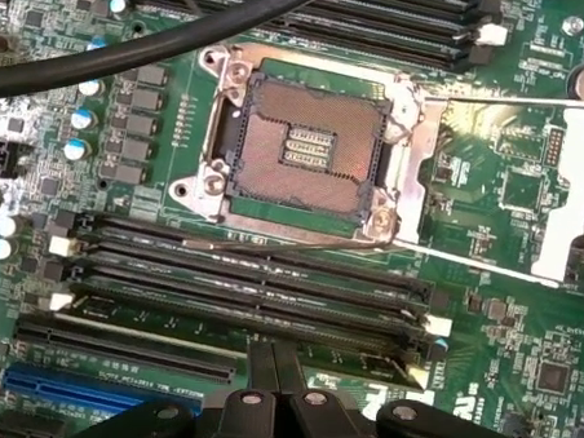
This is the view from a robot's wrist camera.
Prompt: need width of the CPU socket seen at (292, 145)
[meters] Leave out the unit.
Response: 0.09

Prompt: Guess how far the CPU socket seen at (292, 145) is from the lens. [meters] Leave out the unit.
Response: 0.21

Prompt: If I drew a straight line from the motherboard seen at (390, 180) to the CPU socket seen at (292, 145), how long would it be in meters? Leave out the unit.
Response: 0.04

